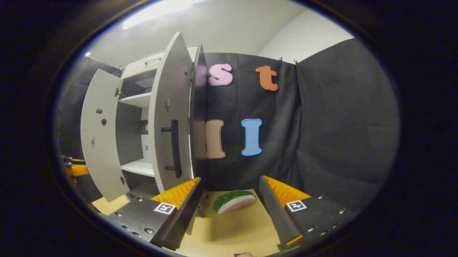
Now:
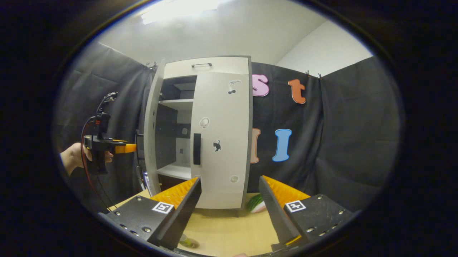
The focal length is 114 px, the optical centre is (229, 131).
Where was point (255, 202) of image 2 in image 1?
[220, 202]
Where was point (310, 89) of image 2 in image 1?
[284, 75]
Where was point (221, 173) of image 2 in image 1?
hidden
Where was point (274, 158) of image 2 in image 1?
[243, 152]
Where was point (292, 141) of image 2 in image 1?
[264, 132]
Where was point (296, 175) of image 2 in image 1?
[273, 171]
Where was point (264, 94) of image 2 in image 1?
[227, 82]
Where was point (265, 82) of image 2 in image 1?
[229, 70]
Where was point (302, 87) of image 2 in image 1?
[273, 74]
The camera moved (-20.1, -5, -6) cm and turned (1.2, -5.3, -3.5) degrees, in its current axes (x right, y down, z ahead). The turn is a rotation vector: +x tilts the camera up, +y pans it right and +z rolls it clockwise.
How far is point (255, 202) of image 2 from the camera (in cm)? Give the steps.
Same point in image 1: (220, 202)
Lens distortion: too large to triangulate
Depth ~ 61.1 cm
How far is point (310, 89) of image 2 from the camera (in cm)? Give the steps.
Same point in image 1: (284, 75)
Lens distortion: too large to triangulate
Depth ~ 84.2 cm
